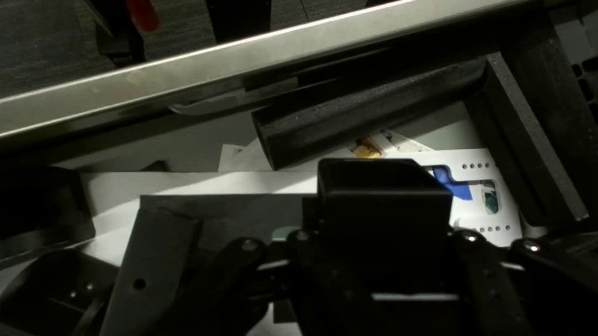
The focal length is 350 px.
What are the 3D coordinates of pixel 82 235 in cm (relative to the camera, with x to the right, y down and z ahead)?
(-13.0, 4.0, 20.9)

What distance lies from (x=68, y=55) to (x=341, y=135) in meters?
0.987

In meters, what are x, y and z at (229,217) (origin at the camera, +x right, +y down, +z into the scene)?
(-0.046, 0.033, 0.230)

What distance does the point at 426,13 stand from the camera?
183 millimetres

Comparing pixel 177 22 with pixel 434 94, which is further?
pixel 177 22

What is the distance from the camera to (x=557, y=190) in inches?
8.13

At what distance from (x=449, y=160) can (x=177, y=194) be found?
0.189 metres

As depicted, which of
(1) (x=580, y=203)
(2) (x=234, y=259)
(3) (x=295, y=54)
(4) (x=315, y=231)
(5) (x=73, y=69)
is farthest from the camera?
(5) (x=73, y=69)

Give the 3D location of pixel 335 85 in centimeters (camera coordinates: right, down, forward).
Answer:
(2.2, -5.0, 21.2)

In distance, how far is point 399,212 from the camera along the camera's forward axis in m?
0.121

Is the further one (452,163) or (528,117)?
(452,163)

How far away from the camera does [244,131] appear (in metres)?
0.242

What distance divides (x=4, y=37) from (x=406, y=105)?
1139mm

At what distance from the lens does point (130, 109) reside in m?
0.173

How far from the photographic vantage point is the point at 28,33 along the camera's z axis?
92.7cm

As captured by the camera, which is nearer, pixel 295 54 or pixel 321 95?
pixel 295 54

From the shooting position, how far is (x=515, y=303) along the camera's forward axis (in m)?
0.085

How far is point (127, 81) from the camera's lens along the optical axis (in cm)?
16.6

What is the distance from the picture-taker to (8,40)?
923 mm

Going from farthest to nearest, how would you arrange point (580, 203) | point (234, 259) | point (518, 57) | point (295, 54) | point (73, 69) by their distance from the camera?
point (73, 69), point (518, 57), point (580, 203), point (295, 54), point (234, 259)

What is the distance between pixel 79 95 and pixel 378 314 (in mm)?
162

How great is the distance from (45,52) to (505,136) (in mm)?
1096

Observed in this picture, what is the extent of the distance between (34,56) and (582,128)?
1148mm
